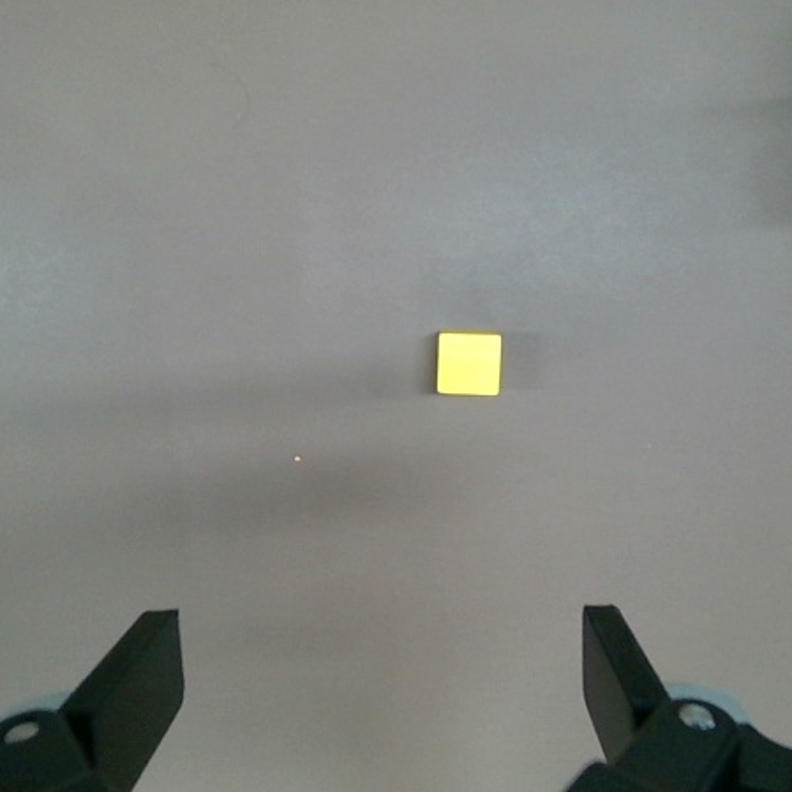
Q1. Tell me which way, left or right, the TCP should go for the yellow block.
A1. right

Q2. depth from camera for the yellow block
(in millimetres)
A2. 563

